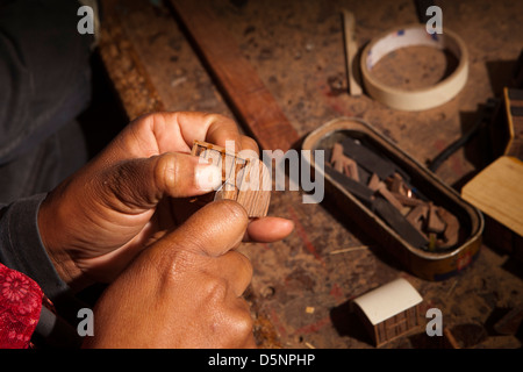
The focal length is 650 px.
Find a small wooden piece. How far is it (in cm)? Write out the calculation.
Pixel: (351, 54)
Edges: (348, 11), (355, 95)
Size in pixels = √((355 − 348)² + (95 − 11)²) = 84 px
Physical size ≈ 8.5 cm
Distance = focal length × physical size / size in pixels = 650 × 8.5 / 84 = 65.8 cm
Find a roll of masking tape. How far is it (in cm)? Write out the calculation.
Pixel: (416, 94)
Edges: (362, 70), (467, 65)
Size in pixels = √((467 − 362)² + (70 − 65)²) = 105 px
Physical size ≈ 10.0 cm
Distance = focal length × physical size / size in pixels = 650 × 10.0 / 105 = 61.9 cm
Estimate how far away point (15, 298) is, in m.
0.43
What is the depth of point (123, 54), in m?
0.67
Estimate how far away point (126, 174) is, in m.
0.43
